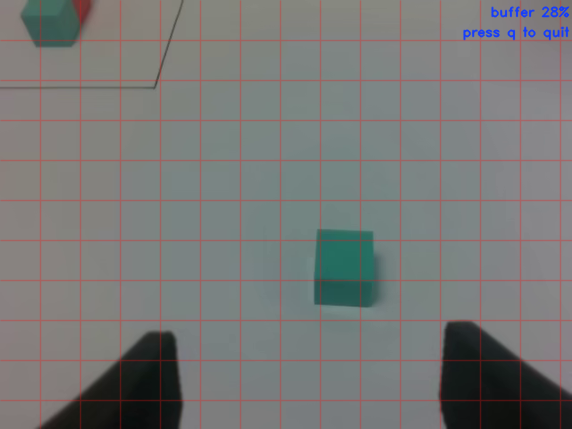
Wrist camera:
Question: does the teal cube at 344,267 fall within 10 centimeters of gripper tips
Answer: no

